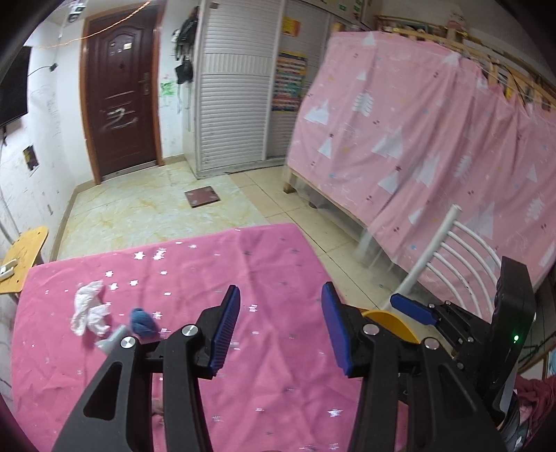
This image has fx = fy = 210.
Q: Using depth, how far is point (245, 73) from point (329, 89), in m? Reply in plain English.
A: They're about 0.80 m apart.
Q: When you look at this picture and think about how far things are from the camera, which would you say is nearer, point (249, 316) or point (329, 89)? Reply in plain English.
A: Point (249, 316).
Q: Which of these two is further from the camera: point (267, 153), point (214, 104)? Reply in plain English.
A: Looks like point (267, 153).
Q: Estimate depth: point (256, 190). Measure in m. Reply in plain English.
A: Roughly 1.92 m from the viewpoint.
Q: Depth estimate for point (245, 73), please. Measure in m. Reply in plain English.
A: Depth: 1.48 m.
